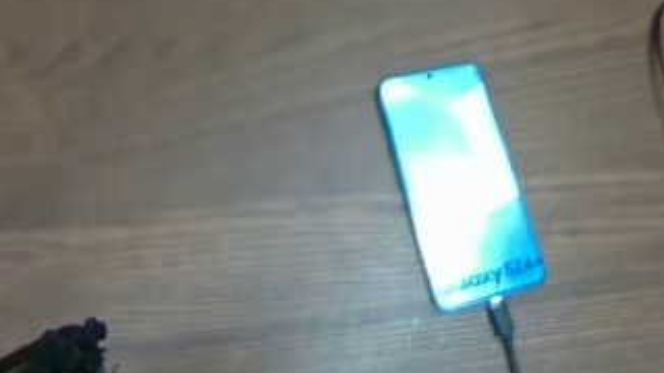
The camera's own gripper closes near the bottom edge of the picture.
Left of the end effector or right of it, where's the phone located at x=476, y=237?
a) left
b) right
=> b
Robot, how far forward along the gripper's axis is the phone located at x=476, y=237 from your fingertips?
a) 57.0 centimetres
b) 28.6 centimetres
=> b
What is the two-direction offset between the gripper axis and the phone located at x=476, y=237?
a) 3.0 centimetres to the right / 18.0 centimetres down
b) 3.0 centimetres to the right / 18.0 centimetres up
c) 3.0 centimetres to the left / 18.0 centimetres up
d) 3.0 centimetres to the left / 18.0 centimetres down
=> a
